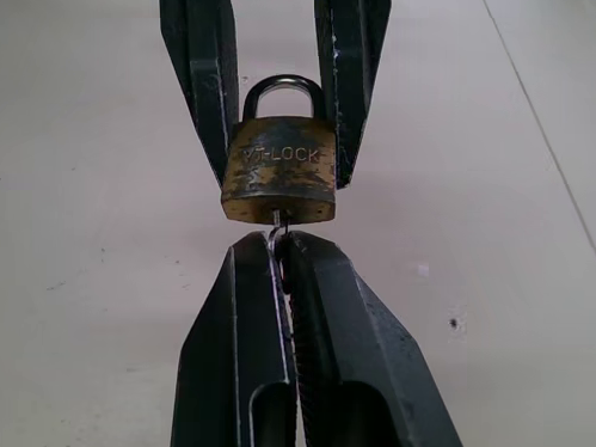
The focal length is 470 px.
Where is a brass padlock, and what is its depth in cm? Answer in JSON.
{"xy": [281, 161], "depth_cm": 9.6}
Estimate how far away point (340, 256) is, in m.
0.082
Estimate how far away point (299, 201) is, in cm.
9.5
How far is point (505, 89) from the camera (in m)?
0.266
